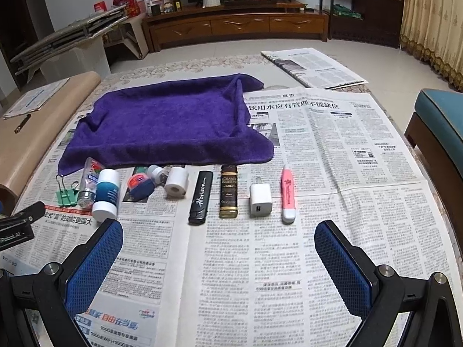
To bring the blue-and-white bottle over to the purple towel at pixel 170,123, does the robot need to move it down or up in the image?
up
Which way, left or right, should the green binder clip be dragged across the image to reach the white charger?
right
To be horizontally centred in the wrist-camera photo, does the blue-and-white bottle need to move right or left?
right
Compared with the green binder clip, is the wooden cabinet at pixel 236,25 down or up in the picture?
up
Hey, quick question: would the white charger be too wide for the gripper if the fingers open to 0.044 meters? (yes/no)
No.
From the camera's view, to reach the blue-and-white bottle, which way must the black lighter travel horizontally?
left
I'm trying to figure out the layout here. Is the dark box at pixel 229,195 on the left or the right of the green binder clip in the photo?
right
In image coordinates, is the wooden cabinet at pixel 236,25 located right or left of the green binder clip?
right
